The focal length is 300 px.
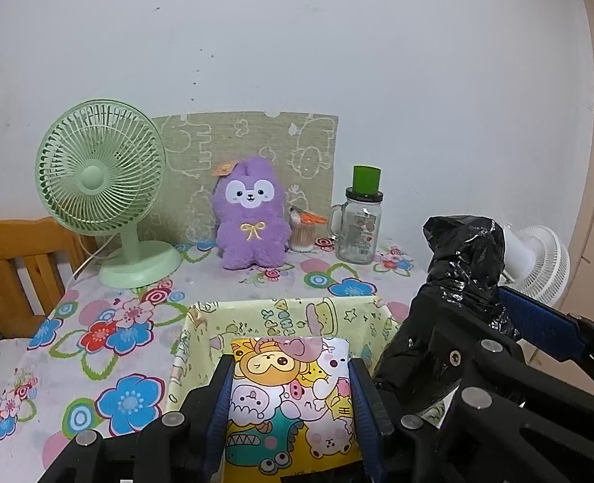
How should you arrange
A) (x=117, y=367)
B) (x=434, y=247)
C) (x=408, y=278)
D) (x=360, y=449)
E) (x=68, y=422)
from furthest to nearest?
1. (x=408, y=278)
2. (x=117, y=367)
3. (x=68, y=422)
4. (x=434, y=247)
5. (x=360, y=449)

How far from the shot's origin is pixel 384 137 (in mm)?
649

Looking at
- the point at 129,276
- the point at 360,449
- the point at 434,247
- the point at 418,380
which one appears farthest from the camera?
the point at 129,276

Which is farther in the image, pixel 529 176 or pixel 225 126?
pixel 529 176

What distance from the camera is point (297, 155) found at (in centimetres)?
63.5

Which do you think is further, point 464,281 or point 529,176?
point 529,176

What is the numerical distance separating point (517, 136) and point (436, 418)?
0.910 m

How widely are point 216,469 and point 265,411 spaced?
0.096 feet

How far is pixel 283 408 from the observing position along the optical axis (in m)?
0.090

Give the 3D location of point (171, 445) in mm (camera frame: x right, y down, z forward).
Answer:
(-31, 49, 56)

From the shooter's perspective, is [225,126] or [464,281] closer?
[464,281]

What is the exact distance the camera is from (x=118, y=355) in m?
0.322

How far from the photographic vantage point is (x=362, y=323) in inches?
12.10

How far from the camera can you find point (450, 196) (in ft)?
2.421

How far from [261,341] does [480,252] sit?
0.102 m

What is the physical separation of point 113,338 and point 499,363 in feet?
1.447

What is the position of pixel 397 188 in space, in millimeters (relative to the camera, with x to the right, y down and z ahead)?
(245, -136, 704)

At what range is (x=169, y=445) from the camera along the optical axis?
55 mm

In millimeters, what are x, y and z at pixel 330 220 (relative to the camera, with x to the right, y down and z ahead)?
(78, -50, 697)

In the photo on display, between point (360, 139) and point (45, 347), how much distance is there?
28.46 inches

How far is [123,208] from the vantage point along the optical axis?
15.72 inches

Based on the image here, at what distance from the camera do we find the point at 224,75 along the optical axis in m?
0.538

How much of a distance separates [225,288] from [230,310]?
0.218 meters
